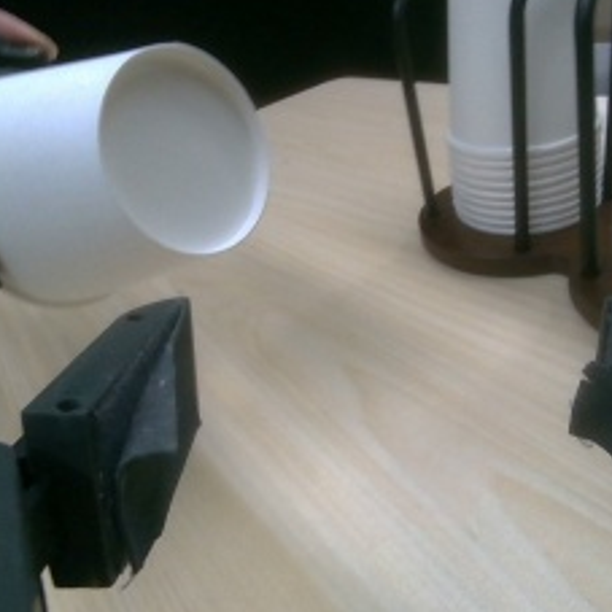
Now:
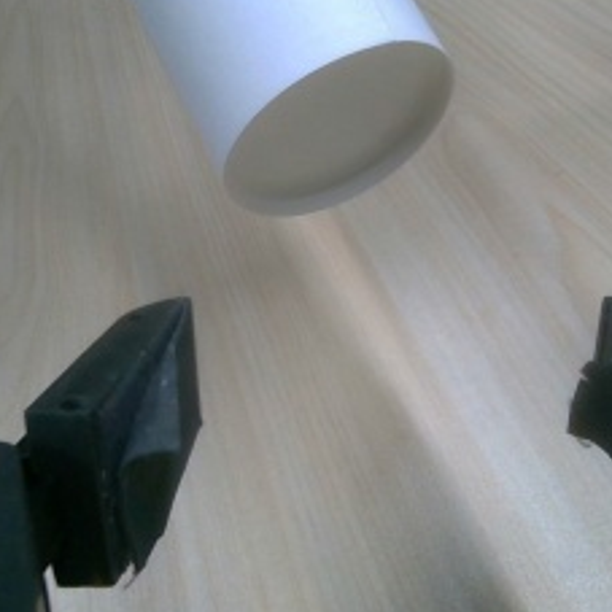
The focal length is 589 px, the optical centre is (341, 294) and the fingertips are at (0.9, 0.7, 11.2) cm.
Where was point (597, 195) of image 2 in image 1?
[382, 346]
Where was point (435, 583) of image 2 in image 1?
out of view
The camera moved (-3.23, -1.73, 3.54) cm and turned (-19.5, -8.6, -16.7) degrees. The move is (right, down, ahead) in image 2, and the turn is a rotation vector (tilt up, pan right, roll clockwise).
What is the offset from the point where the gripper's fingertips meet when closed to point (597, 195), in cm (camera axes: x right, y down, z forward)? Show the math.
Same point in image 1: (382, 346)
Lens distortion: small
Corrected for the turn = (382, 346) rotated by (19.5, 8.6, 16.7) degrees = (487, 167)
Parallax in x = 487 - 597 = -110 px
Pixels from centre = 487 - 341 = 146 px
Depth = (focal length * move right - pixels from centre * move ahead) / parallax = (589 * (-3.23) - 146 * 3.54) / (-110) = (-1902.47 - 516.84) / (-110) = -2419.31 / (-110) = 22.0 cm
Right of the camera = (x - centre x) * depth / focal length = (597 - 341) * 22.0 / 589 = 9.6 cm
Down from the camera = (y - centre y) * depth / focal length = (195 - 294) * 22.0 / 589 = -3.7 cm
From the fingertips = (right, down, depth) - fingertips = (9.6, -3.7, 22.0) - (0.9, 0.7, 11.2) = (8.7, -4.4, 10.8) cm
Between the fingers? no
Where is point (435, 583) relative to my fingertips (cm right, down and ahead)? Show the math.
Same point in image 1: out of view, so can't triangulate
Depth ≈ 13.6 cm
Right of the camera = (x - centre x) * depth / focal length = (435 - 341) * 13.6 / 589 = 2.2 cm
Down from the camera = (y - centre y) * depth / focal length = (583 - 294) * 13.6 / 589 = 6.7 cm
From the fingertips = (right, down, depth) - fingertips = (2.2, 6.7, 13.6) - (0.9, 0.7, 11.2) = (1.3, 6.0, 2.4) cm
Between the fingers? no
